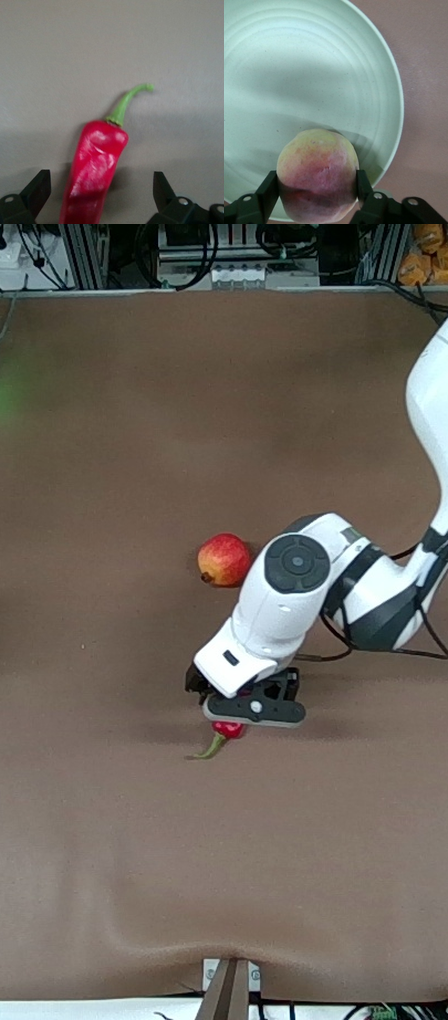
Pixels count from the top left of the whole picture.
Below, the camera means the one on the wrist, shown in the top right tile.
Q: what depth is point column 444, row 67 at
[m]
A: 0.164m
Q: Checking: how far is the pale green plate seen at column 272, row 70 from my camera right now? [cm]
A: 17.5cm
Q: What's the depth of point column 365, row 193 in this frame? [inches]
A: 4.7in
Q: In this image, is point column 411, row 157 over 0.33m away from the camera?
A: no
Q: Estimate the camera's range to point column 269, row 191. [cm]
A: 12.9cm
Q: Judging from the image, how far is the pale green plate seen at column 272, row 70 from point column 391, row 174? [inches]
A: 6.3in
